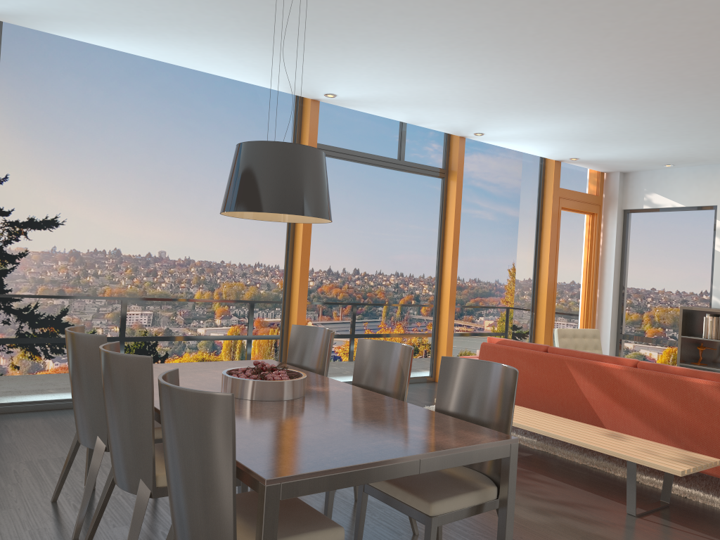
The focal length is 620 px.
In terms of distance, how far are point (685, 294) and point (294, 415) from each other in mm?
7962

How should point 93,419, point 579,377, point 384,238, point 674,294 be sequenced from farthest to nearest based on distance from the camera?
point 674,294 → point 384,238 → point 579,377 → point 93,419

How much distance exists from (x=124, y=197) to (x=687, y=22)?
185 inches

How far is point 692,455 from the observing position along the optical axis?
3.82m

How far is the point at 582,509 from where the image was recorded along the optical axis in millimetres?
3785

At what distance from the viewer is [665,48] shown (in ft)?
15.1

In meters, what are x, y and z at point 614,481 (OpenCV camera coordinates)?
(1.77, 1.52, 4.35)

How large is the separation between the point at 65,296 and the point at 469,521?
12.8 feet

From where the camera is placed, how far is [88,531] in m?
2.83

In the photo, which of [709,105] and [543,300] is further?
[543,300]

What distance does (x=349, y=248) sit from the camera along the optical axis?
7192mm

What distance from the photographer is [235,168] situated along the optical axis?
9.91 ft

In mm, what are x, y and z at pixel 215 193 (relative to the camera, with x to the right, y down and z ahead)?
(-1440, -706, 6214)

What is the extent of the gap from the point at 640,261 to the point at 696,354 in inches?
66.1

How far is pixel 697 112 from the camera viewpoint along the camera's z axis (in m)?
6.20

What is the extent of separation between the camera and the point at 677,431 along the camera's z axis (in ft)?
13.6

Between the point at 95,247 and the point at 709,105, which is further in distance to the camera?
the point at 709,105

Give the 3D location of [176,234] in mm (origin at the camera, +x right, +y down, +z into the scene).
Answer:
(-1766, -289, 5988)

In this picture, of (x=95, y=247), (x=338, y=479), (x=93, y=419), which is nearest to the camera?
(x=338, y=479)

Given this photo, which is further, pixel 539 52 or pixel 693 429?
pixel 539 52

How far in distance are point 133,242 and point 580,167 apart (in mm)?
6841

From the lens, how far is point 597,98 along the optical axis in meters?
5.97

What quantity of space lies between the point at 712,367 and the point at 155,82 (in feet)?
24.4
